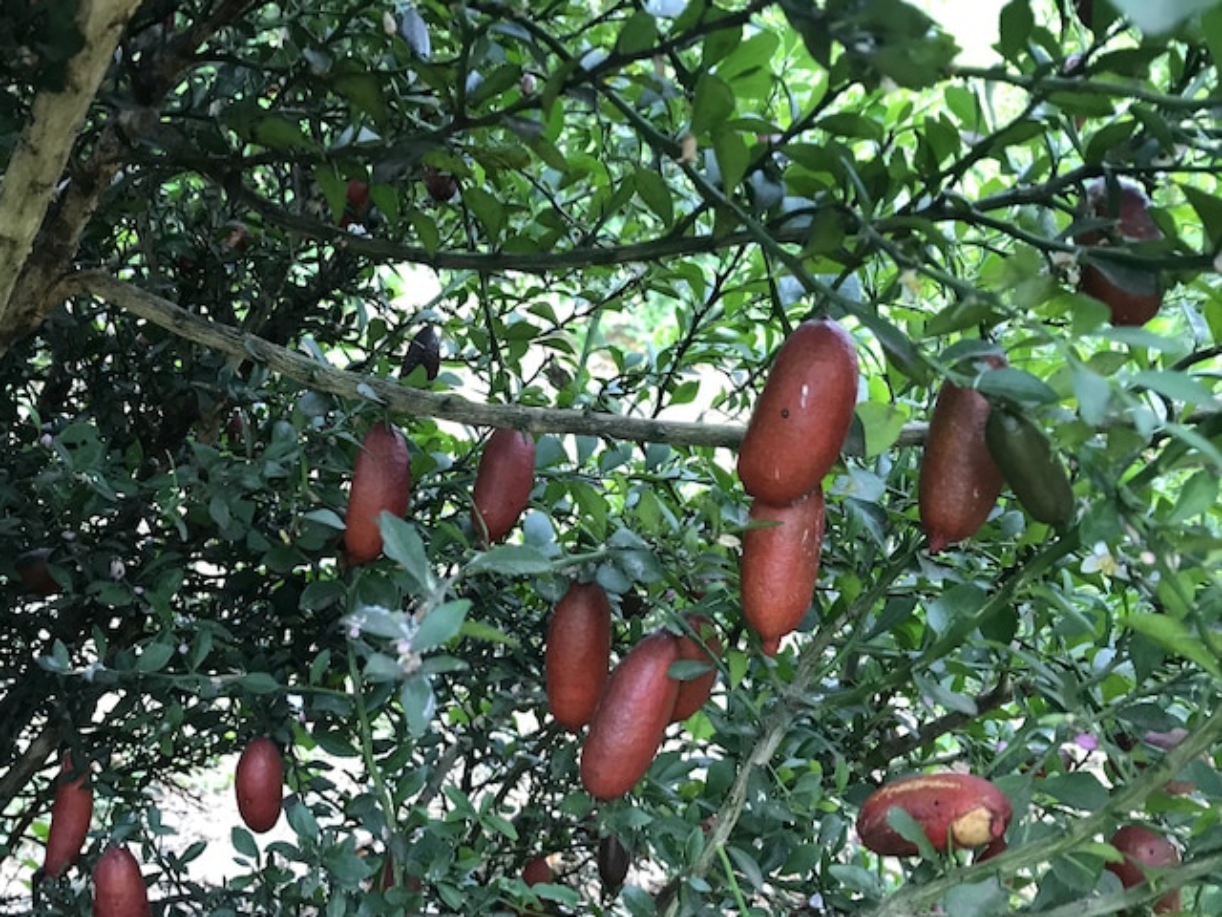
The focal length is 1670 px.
Which one is closer up, the green leaf at [1173, 639] or the tree branch at [401, 396]?
Answer: The green leaf
If you measured from the camera, would the fruit with scratched skin at [957, 467] or pixel [128, 421] be closer?
Answer: The fruit with scratched skin at [957, 467]
Which is the more faraway one, pixel [268, 612] or pixel [911, 50]?
Answer: Pixel [268, 612]
How far is pixel [671, 547] from where the picture was taken? A rough figure will do.
Answer: 686 mm
How far is the fruit with scratched skin at [957, 467] away from the tree branch at [401, 396]? A rough figure will do.
Answer: 242 mm
Not the pixel distance, the real one: how far is pixel [911, 50] from the green leaf at [1173, 639]? A rough figure will do.
Answer: 221 mm
What's the as-the-crow-flies distance from pixel [671, 547] to pixel [128, 421]? A rough figure will do.
Answer: 443 mm
